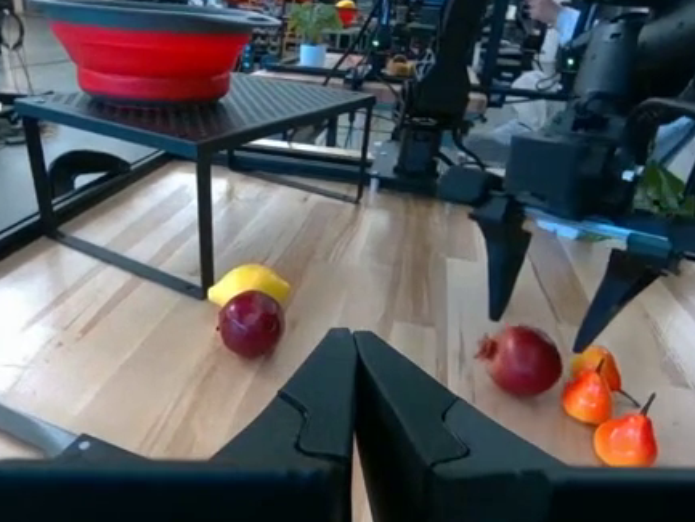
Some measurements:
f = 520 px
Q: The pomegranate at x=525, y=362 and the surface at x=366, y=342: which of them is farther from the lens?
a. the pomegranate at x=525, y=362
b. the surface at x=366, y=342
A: a
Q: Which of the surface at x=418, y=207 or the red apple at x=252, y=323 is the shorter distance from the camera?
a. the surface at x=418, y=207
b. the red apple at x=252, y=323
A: b
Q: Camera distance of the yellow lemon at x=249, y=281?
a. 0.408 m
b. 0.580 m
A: a
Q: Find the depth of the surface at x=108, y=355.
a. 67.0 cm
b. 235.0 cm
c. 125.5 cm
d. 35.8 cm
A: d
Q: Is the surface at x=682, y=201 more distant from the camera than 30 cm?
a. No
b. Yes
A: b
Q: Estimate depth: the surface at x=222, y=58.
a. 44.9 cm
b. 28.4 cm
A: a
